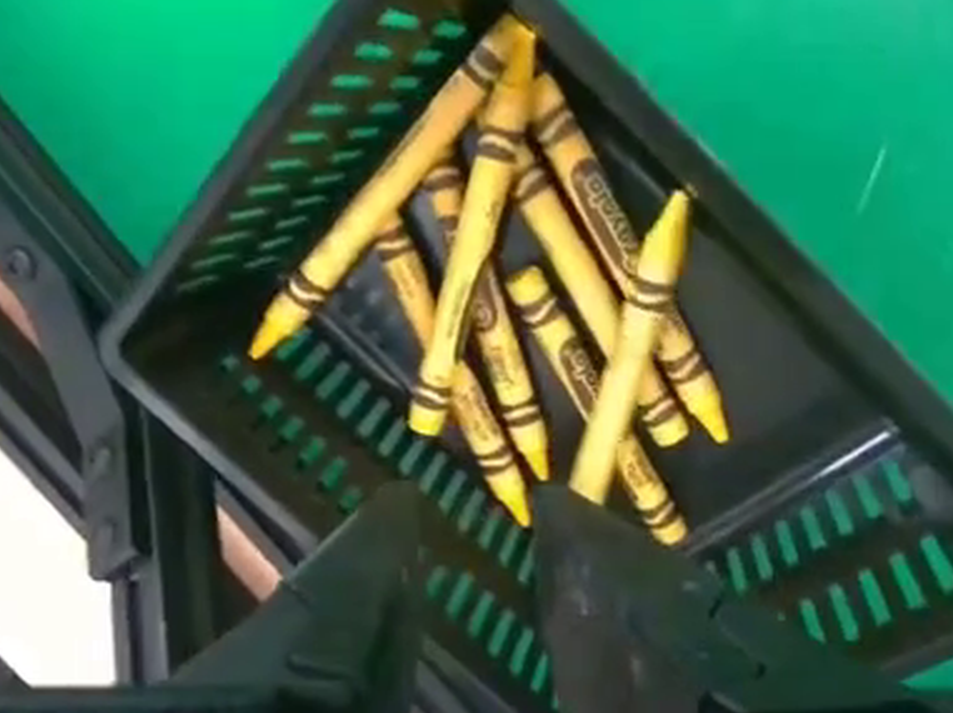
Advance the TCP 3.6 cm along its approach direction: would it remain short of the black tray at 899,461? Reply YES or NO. YES.
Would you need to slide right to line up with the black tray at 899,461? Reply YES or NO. YES.
